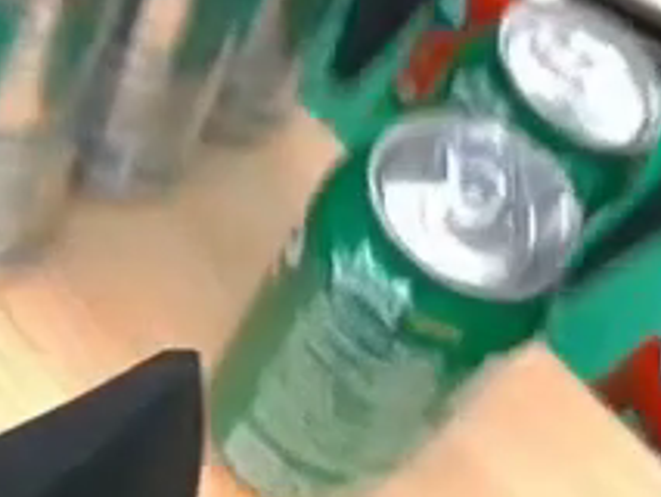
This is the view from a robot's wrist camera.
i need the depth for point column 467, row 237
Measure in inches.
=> 8.8 inches.
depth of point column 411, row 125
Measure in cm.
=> 24.1 centimeters.
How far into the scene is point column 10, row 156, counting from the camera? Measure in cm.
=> 26.3 centimeters.
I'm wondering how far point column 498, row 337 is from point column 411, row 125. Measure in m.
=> 0.054 meters.
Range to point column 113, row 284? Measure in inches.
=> 12.9 inches.
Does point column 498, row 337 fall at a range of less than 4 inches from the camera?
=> No.
